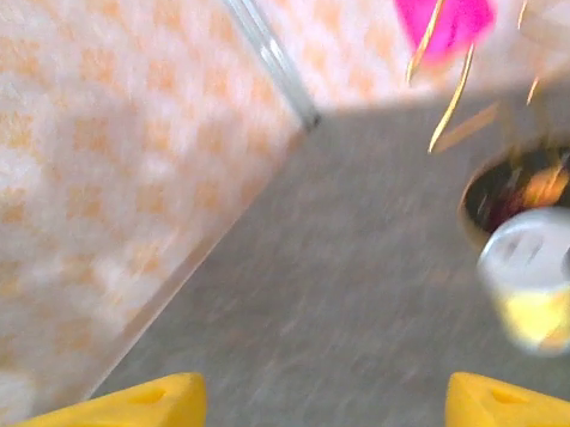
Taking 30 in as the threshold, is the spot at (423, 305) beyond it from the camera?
No.
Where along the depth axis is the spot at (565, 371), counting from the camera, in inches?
From the viewpoint of this photo, the spot at (565, 371) is 11.8 in away.
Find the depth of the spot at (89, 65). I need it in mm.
The z-distance from the camera to the spot at (89, 65) is 666 mm.
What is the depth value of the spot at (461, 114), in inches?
In camera coordinates, the spot at (461, 114) has a depth of 23.7 in.
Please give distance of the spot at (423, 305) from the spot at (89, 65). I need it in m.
From the spot at (423, 305) to the spot at (89, 65) it is 0.548 m.
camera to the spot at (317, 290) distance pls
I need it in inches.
The camera sees the spot at (317, 290) at a depth of 19.9 in.
